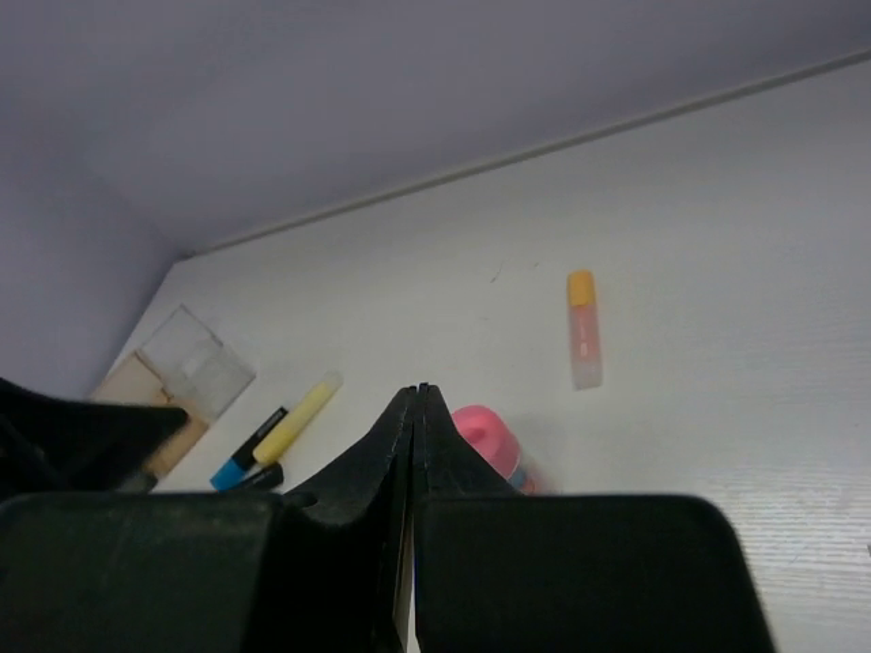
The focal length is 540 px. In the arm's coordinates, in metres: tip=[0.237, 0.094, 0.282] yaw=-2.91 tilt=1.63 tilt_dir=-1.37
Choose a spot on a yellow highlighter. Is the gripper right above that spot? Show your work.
Yellow highlighter: at (289, 429)
Where the gripper would land: (635, 632)
Offset right in the picture ≈ -0.287 m
Offset up in the picture ≈ 0.217 m
Picture right, in the arm's axes = (cos(yaw), sin(yaw)) = (cos(-2.91), sin(-2.91)) = (-0.973, -0.230)
Picture up, in the arm's axes = (-sin(yaw), cos(yaw)) = (0.230, -0.973)
Move = offset right × picture right + offset up × picture up = -0.287 × (-0.973, -0.230) + 0.217 × (0.230, -0.973) = (0.329, -0.145) m
New position = tip + move = (0.237, 0.094) + (0.329, -0.145) = (0.566, -0.051) m
Distance to move = √(0.329² + (-0.145)²) = 0.360 m
Lined up (within 0.02 m)? 0.360 ≥ 0.02, so no
